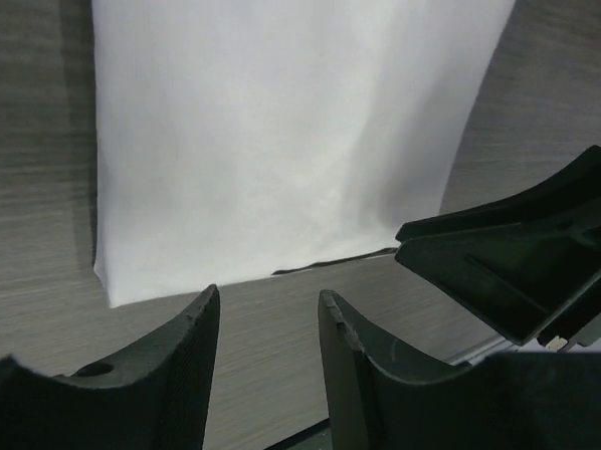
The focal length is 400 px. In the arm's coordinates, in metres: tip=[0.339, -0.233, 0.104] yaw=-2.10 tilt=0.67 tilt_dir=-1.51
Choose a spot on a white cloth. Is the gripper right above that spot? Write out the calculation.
White cloth: pixel (275, 133)
Where the gripper would land: (191, 217)
Error right in the image ≈ 0.050 m
Error up in the image ≈ 0.036 m
Image right, in the arm's axes = (cos(yaw), sin(yaw)) = (cos(-2.10), sin(-2.10)) = (-0.505, -0.863)
Image up, in the arm's axes = (-sin(yaw), cos(yaw)) = (0.863, -0.505)
Move = error right · image right + error up · image up = 0.050 · (-0.505, -0.863) + 0.036 · (0.863, -0.505) = (0.006, -0.061) m
Goal = tip + move = (0.339, -0.233) + (0.006, -0.061) = (0.345, -0.294) m
Length of the move = √(0.006² + (-0.061)²) = 0.061 m
Lined up (within 0.02 m)? 0.061 ≥ 0.02, so no
